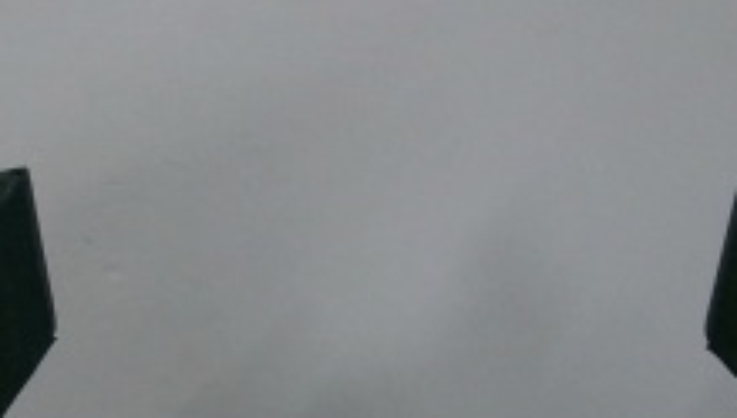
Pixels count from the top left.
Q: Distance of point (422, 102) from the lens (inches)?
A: 7.0
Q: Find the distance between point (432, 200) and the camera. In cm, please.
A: 16.3
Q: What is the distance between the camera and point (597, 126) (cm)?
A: 17.9
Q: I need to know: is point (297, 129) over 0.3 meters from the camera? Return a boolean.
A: false
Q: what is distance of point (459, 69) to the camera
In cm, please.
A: 18.6
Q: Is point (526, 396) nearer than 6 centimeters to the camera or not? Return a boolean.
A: false
